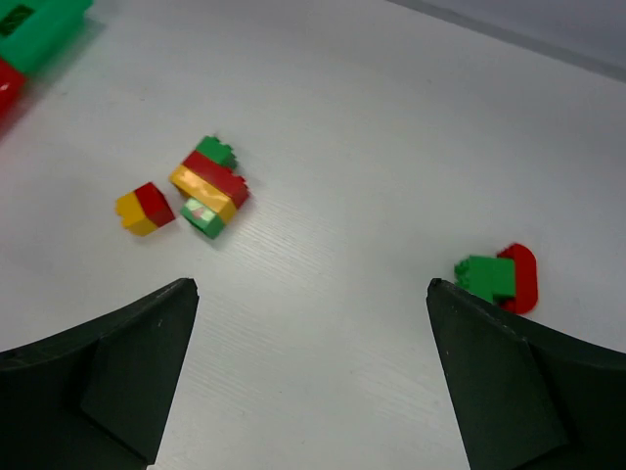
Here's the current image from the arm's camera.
If the photo is revealed on screen with an upward wipe, which of the red curved lego at 526,286 or the green lego at 194,211 shows up first?
Answer: the red curved lego
To grab the red curved lego at 526,286 from the side while staying clear of the green lego at 194,211, approach from its left or right side, camera's view?
Answer: right
Which side of the red curved lego at 526,286, left or right from the camera's view, is nearer to the green brick at 218,152 for a hand to reach in?
Answer: left
Which way should the camera pan to push the green lego at 194,211 further from the centre of the view, left or right?
Answer: right
